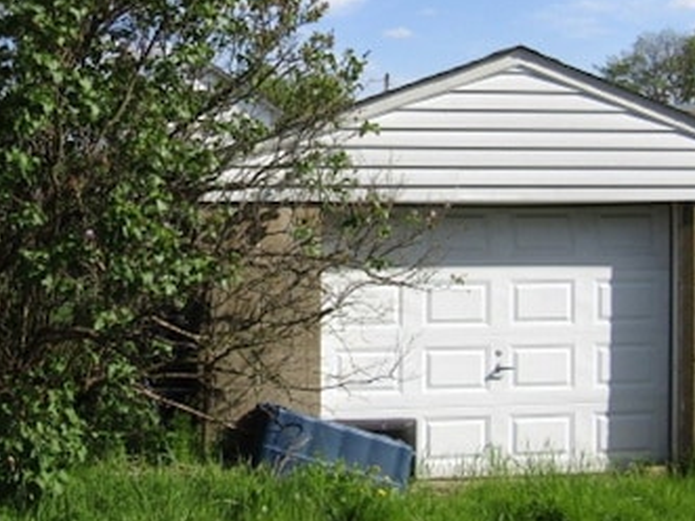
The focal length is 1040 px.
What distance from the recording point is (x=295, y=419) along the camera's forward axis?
6696 mm

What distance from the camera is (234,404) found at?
7093 mm

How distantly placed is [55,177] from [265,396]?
2.73 m

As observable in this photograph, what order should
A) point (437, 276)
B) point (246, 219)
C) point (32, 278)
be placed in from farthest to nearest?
point (437, 276) > point (246, 219) > point (32, 278)

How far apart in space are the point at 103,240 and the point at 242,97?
5.49ft

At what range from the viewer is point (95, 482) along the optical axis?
18.8 feet

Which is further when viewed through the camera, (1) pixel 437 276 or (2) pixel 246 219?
(1) pixel 437 276

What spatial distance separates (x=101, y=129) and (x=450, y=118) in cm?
328

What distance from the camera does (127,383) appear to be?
5.76m

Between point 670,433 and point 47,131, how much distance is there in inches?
225

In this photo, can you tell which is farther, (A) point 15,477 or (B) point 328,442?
(B) point 328,442

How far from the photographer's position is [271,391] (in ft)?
23.8

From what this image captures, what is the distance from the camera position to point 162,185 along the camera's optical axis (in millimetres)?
5183

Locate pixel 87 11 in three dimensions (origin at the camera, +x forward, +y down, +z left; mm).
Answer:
(5078, -1251, 1308)

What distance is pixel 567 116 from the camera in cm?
804

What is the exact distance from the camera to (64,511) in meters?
5.30

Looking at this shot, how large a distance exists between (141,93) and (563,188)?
3812 mm

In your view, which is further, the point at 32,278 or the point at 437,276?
the point at 437,276

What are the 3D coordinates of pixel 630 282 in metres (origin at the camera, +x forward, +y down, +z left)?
(8.45, 0.16, -2.21)

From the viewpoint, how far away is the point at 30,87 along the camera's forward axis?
473 centimetres

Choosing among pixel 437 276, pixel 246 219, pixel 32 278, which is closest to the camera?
pixel 32 278

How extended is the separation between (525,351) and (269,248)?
2.47 meters

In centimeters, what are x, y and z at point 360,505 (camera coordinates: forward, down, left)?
(580, 132, -6)
